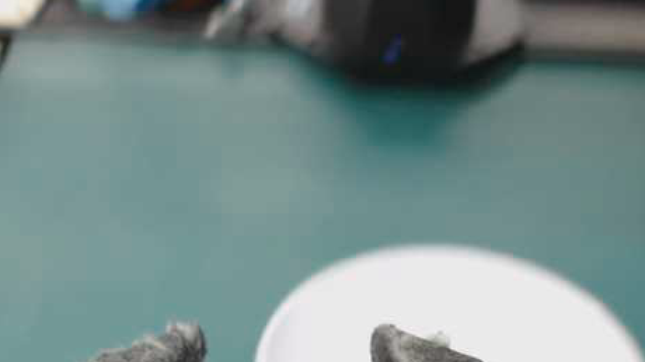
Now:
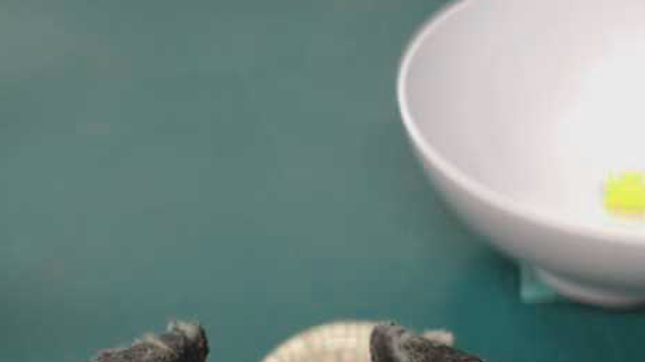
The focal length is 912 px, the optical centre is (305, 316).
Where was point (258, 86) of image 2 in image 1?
[160, 296]
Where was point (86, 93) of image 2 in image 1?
[9, 291]
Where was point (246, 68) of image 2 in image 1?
[151, 277]
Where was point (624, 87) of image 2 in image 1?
[452, 341]
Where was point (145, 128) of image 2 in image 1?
[58, 331]
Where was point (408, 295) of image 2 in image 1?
out of view
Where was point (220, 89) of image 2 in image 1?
[127, 296]
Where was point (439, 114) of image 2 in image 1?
out of view
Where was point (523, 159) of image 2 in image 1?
out of view
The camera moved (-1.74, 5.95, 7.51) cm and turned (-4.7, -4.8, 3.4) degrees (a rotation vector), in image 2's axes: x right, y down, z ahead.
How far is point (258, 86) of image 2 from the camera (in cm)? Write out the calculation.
In image 1: (160, 296)
Lens distortion: small
Without the rotation = (160, 296) rotated by (4.7, 4.8, -3.4) degrees = (234, 228)
Shift in y = 228 - 86 = 142 px
Pixels from centre = 228 - 316 = -88 px
Depth = (focal length * move down - pixels from centre * move ahead) / shift = (912 * 5.95 - (-88) * 7.51) / 142 = (5426.4 - (-660.88)) / 142 = 6087.28 / 142 = 42.9 cm
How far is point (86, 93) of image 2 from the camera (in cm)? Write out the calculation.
In image 1: (9, 291)
Lens distortion: small
Without the rotation = (9, 291) rotated by (4.7, 4.8, -3.4) degrees = (87, 232)
Shift in y = 232 - 93 = 139 px
Pixels from centre = 232 - 316 = -84 px
Depth = (focal length * move down - pixels from centre * move ahead) / shift = (912 * 5.95 - (-84) * 7.51) / 139 = (5426.4 - (-630.84)) / 139 = 6057.24 / 139 = 43.6 cm
